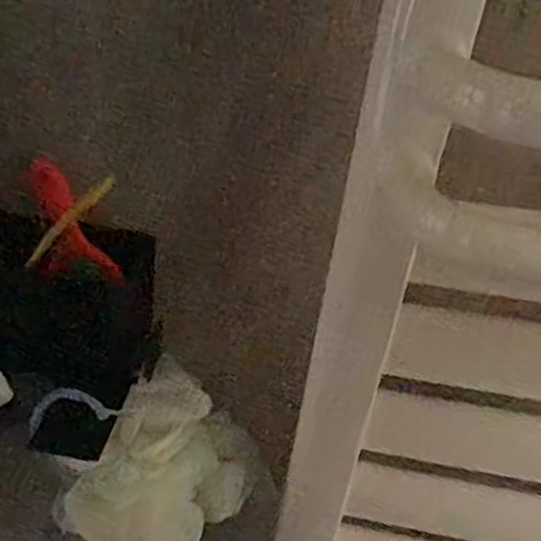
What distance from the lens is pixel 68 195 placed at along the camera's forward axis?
0.465 metres

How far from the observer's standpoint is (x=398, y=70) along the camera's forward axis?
0.357 meters

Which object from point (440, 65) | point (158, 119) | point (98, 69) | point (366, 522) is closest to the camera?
point (440, 65)

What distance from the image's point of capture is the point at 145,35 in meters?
0.442

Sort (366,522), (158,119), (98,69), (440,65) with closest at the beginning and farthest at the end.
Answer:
1. (440,65)
2. (98,69)
3. (158,119)
4. (366,522)

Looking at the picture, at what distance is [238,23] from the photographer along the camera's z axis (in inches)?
18.75

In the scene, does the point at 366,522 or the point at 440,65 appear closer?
the point at 440,65

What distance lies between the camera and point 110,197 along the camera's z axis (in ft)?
1.578

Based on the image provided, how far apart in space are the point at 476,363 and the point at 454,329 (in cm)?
3.7

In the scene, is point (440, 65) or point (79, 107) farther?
point (79, 107)

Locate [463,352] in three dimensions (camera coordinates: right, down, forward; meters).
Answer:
(0.165, 0.073, 0.667)

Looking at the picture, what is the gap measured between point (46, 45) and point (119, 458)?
0.849ft

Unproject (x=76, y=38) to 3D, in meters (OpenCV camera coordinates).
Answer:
(-0.106, -0.126, 0.412)

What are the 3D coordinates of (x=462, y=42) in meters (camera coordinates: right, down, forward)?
(0.080, -0.096, 0.344)

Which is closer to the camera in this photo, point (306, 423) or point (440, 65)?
point (440, 65)

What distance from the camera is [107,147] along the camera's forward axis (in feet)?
1.521

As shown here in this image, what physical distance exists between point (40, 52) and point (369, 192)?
188 millimetres

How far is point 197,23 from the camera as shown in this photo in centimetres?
46.2

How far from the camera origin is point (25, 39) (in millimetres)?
387

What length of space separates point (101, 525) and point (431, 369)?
333mm

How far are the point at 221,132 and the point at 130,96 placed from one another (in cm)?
7.2

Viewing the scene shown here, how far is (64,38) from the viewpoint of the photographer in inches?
15.98

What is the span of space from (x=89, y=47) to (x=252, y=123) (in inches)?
5.13
